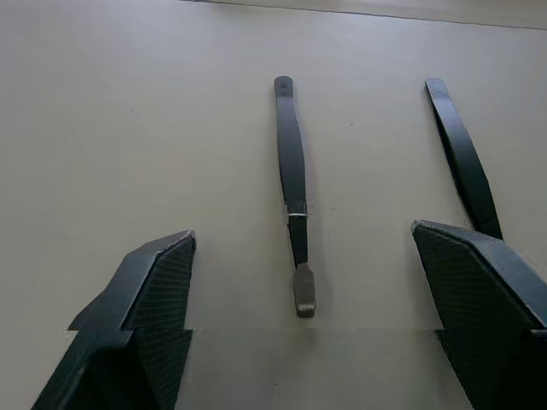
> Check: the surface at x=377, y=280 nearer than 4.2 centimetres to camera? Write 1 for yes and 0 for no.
0
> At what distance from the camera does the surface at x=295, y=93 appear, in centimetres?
Its depth is about 15 centimetres.
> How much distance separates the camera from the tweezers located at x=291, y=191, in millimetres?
Roughly 112 millimetres.
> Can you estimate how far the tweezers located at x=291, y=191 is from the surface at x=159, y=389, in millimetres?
They're about 68 millimetres apart.
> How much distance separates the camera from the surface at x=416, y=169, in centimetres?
13 centimetres or so.
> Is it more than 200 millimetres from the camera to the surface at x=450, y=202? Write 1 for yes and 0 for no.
0
